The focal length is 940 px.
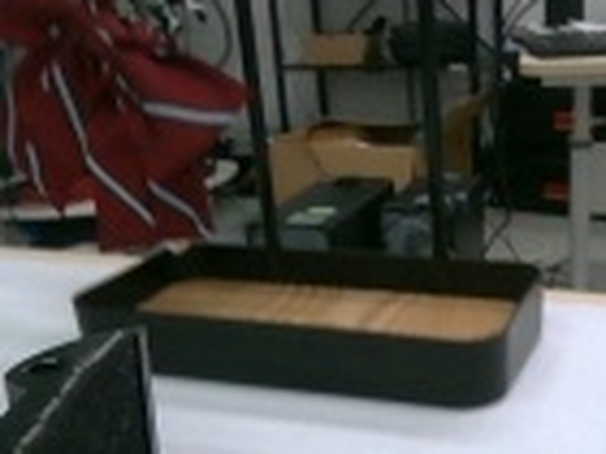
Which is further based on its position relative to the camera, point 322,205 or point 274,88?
point 274,88

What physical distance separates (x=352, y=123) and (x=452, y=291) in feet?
9.407

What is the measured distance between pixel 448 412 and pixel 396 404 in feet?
0.075

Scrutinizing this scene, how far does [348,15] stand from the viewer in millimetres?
3644

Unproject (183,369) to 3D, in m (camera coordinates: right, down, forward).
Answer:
(-0.049, 0.062, 0.408)

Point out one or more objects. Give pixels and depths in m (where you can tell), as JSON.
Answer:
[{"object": "black stand", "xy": [426, 45]}, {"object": "dark red striped cloth", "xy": [101, 92], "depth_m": 0.436}]

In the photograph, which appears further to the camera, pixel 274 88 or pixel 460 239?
pixel 274 88

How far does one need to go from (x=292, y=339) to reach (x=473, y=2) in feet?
9.504

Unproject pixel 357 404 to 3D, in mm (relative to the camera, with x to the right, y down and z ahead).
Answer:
(22, 71, 370)

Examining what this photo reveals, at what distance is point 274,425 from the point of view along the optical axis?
358 mm

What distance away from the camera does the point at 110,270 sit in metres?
0.576

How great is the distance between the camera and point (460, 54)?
318.8 centimetres

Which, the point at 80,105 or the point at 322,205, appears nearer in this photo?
the point at 80,105

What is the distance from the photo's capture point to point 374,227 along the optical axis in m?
1.910

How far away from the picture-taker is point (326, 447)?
1.111ft

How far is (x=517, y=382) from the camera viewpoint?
375 millimetres

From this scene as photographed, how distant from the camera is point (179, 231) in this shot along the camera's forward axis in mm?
454

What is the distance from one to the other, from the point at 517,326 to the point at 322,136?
2.718 m
